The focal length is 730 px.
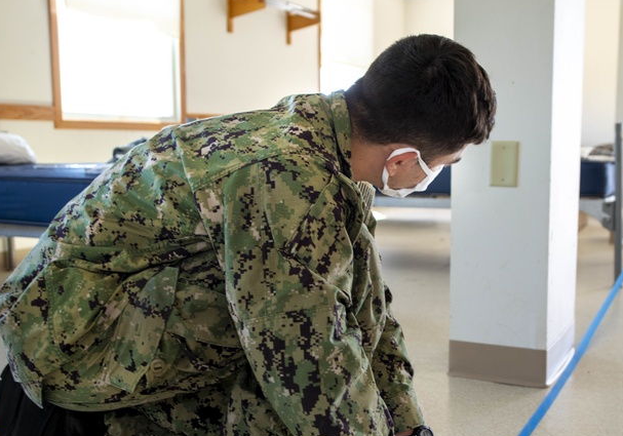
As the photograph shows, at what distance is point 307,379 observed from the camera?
3.01ft

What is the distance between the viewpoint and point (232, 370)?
1.15m

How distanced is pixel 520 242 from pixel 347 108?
41.9 inches

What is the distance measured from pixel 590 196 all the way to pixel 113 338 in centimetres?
295

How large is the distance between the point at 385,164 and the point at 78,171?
209 centimetres

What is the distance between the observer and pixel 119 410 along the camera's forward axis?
3.93ft

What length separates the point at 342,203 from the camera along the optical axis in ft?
3.12

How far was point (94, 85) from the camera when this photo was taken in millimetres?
4443

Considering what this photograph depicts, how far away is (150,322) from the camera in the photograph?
1.04 m

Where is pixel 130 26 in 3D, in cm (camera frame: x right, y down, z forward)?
(-116, -123, 474)

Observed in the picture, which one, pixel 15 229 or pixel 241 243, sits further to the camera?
pixel 15 229

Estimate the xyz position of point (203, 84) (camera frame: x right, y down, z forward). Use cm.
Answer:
(-77, -95, 526)

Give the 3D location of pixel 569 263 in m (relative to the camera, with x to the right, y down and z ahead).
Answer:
(0.76, 0.13, 2.15)

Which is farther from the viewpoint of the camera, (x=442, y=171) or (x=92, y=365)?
(x=442, y=171)

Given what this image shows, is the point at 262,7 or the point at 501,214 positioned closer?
the point at 501,214

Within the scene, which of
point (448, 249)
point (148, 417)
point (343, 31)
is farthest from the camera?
point (343, 31)

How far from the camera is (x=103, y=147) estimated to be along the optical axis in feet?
14.5

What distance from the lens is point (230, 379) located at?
1.17m

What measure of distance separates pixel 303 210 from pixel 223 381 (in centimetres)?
40

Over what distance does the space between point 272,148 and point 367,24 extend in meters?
7.07

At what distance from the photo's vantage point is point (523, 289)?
1.95 meters

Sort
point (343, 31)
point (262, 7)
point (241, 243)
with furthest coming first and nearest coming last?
point (343, 31), point (262, 7), point (241, 243)

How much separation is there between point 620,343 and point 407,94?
5.81ft
